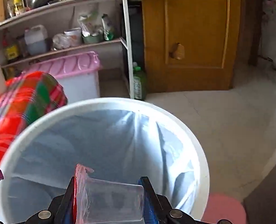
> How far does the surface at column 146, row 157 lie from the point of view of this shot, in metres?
I'd estimate 0.256 m.
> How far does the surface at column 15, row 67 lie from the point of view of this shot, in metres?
I'd estimate 1.075 m.
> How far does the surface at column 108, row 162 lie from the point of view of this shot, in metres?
I'd estimate 0.277 m.
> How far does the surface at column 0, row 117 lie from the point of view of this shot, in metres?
I'd estimate 0.238 m.
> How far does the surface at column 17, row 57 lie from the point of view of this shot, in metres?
I'd estimate 1.011 m.
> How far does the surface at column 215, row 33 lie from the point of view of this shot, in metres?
I'd estimate 1.069 m.
